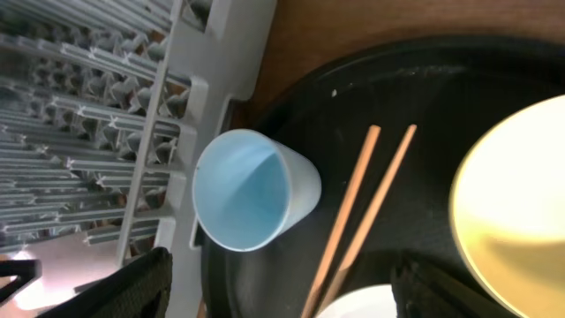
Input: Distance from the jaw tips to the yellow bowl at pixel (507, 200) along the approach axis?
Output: 84 millimeters
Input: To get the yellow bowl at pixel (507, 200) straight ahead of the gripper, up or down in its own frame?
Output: Down
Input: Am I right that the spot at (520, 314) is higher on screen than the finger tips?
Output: No
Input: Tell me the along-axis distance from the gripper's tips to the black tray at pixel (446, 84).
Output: 138 millimeters
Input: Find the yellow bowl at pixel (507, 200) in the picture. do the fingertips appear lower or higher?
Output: Lower
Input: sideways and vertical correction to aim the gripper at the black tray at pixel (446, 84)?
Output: Right by 119 millimeters, then up by 34 millimeters
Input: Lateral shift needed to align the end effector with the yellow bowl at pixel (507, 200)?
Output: Right by 146 millimeters
